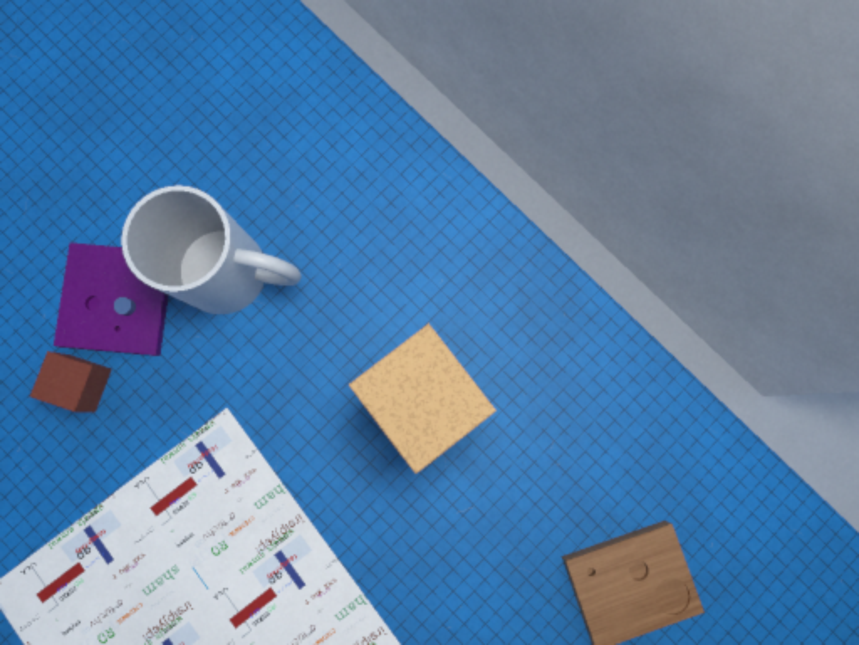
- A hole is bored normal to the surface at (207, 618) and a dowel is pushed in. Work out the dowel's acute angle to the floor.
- 90 degrees
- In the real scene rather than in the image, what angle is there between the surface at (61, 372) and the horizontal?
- 0 degrees
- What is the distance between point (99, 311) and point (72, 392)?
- 6 cm
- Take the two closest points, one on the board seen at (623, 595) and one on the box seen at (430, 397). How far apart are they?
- 12 cm
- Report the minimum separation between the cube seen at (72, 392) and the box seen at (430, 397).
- 19 cm
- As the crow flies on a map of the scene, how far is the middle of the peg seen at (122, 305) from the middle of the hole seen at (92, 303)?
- 3 cm
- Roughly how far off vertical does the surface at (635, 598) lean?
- 90 degrees
